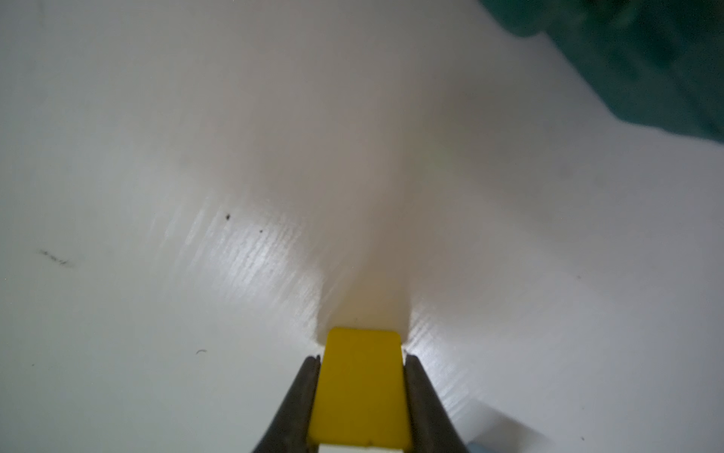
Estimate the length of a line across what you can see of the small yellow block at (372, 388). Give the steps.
True size ≈ 2.7 cm
Opposite edges: (317, 385), (405, 391)
Apparent size = √((405 − 317)² + (391 − 385)²) = 88 px
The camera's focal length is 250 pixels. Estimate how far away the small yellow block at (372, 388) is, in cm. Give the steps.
Distance = focal length × true size / apparent size = 250 × 2.7 / 88 = 7.7 cm
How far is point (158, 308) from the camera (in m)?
0.100
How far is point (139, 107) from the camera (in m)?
0.074
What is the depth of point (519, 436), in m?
0.120
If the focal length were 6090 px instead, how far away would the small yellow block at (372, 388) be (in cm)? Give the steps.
Distance = focal length × true size / apparent size = 6090 × 2.7 / 88 = 186.9 cm
